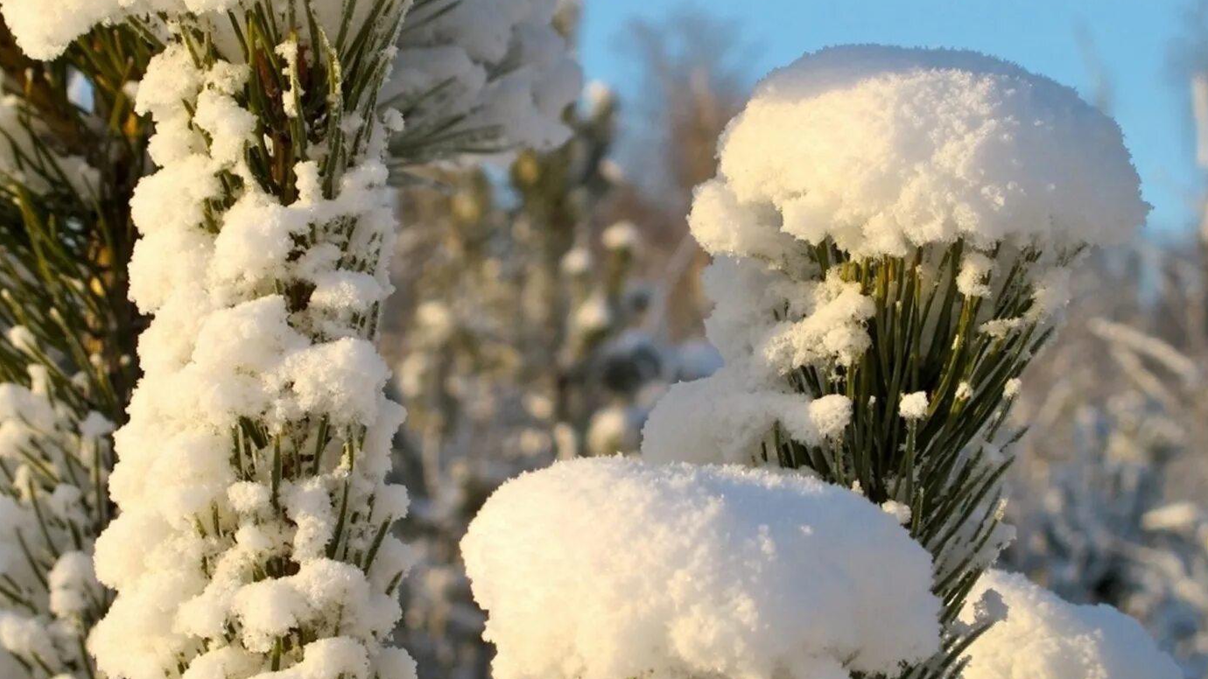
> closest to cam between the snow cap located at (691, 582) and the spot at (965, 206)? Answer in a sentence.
Of the snow cap located at (691, 582) and the spot at (965, 206), the shallower in depth is the snow cap located at (691, 582).
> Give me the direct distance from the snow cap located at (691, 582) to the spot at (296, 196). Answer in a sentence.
The 3D distance between the snow cap located at (691, 582) and the spot at (296, 196) comes to 12.9 cm.
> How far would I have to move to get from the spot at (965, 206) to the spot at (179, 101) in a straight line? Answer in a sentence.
The real-world distance between the spot at (965, 206) and the spot at (179, 101) is approximately 16.7 cm.
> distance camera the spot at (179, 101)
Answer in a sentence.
Measured from the camera, the spot at (179, 101) is 42.3 cm away.
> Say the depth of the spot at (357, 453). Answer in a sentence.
From the lens, the spot at (357, 453) is about 41.5 cm away.
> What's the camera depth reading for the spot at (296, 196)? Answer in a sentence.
From where the picture was taken, the spot at (296, 196) is about 42.0 cm away.
